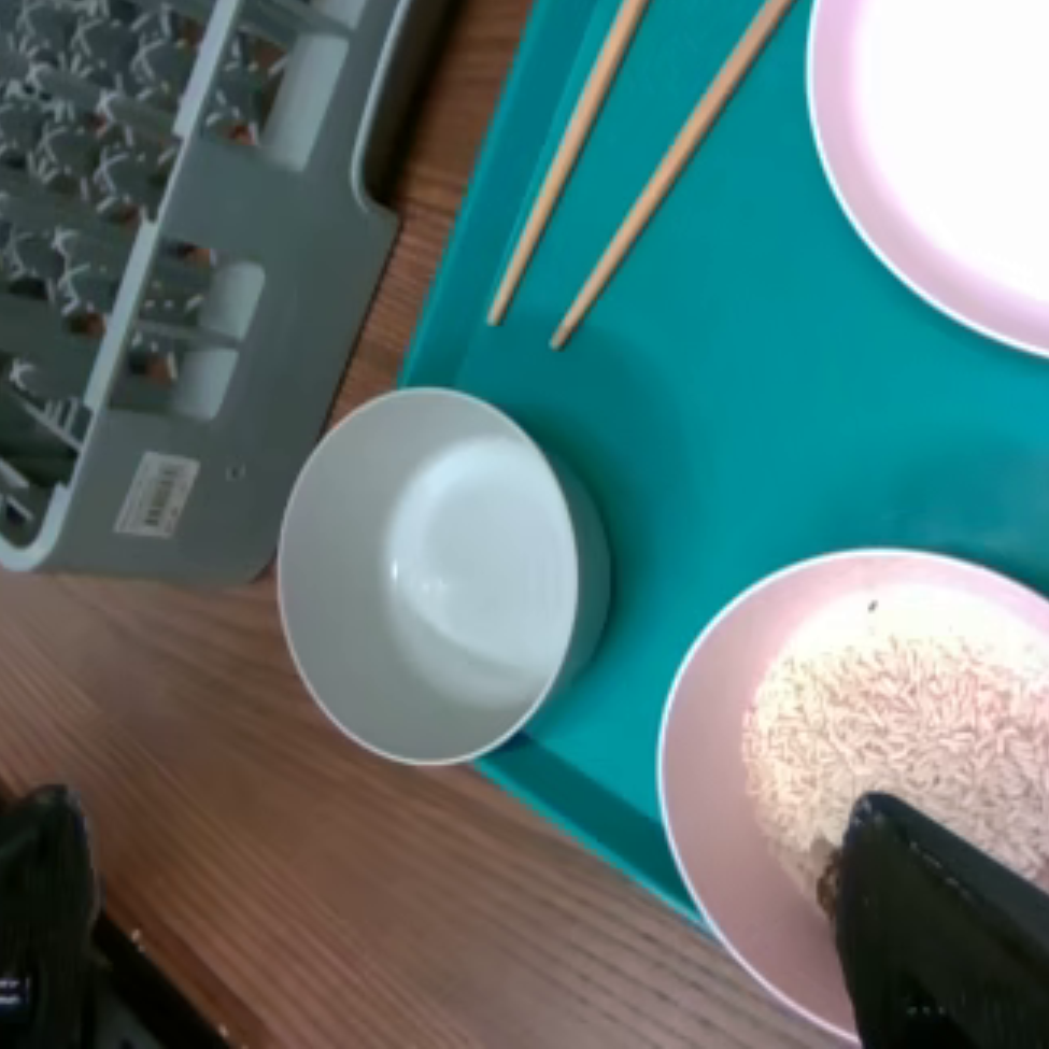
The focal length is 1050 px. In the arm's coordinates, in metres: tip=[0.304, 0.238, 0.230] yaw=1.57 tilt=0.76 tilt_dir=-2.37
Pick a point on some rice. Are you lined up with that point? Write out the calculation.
Rice: at (924, 705)
Spot straight below the gripper: (923, 656)
Error right in the image ≈ 0.000 m
Error up in the image ≈ -0.013 m
Image right, in the arm's axes = (cos(yaw), sin(yaw)) = (cos(1.57), sin(1.57)) = (0.001, 1.000)
Image up, in the arm's axes = (-sin(yaw), cos(yaw)) = (-1.000, 0.001)
Move = error right × image right + error up × image up = 0.000 × (0.001, 1.000) + (-0.013) × (-1.000, 0.001) = (0.013, 0.000) m
Target = tip + move = (0.304, 0.238) + (0.013, 0.000) = (0.317, 0.238) m
Length of the move = √(0.013² + 0.000²) = 0.013 m
Lined up (within 0.02 m)? 0.013 < 0.02, so yes
